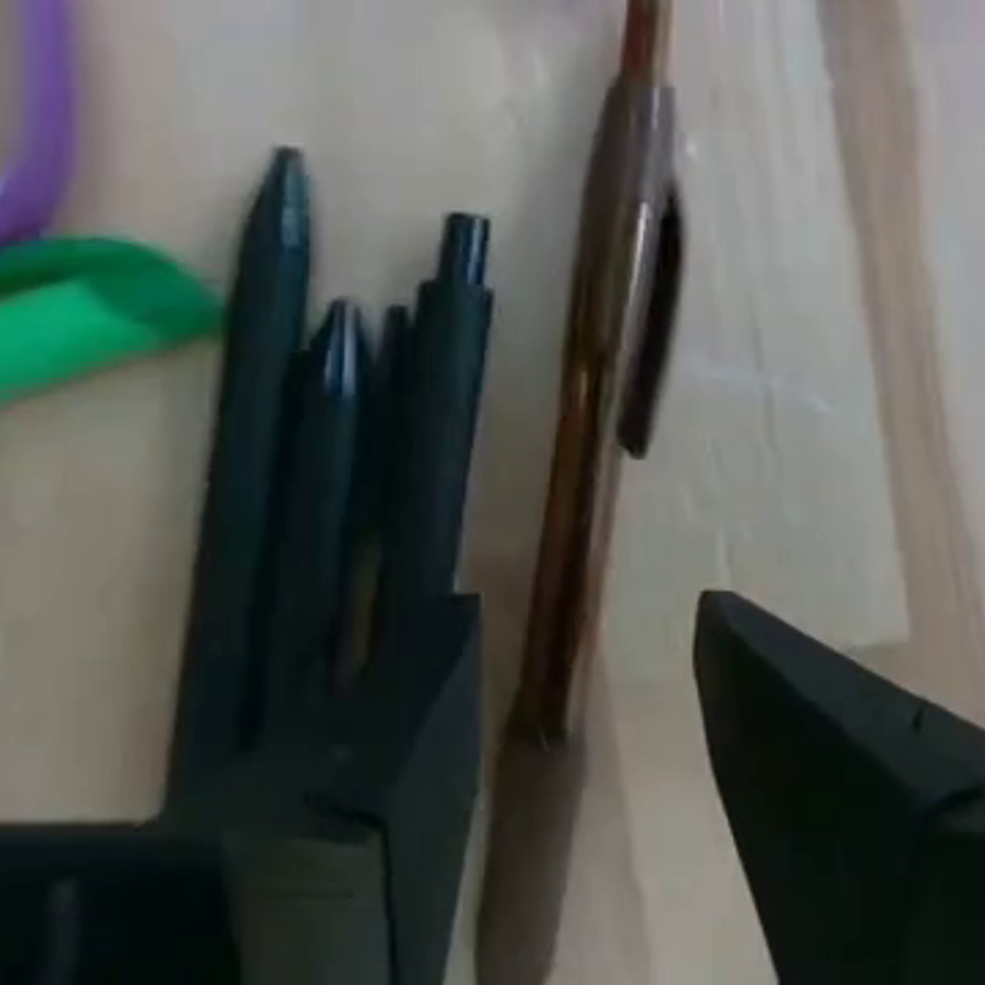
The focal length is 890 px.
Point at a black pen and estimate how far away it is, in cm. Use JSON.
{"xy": [318, 496], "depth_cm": 11.8}
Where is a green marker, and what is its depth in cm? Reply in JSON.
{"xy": [45, 310], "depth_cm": 11.3}
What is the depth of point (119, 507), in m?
0.129
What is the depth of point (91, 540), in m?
0.129
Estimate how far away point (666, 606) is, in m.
0.133
